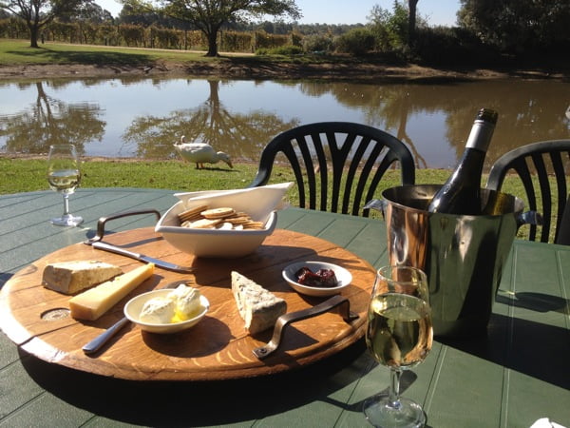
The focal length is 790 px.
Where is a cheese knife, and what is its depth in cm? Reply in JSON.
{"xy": [140, 257], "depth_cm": 128.4}
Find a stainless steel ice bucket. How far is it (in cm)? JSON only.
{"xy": [453, 252], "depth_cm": 103.3}
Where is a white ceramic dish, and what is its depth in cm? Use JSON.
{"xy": [213, 236], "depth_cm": 120.5}
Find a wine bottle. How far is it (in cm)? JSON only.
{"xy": [467, 171], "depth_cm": 115.2}
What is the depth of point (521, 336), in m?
1.13
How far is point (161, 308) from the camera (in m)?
1.02
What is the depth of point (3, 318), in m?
1.08
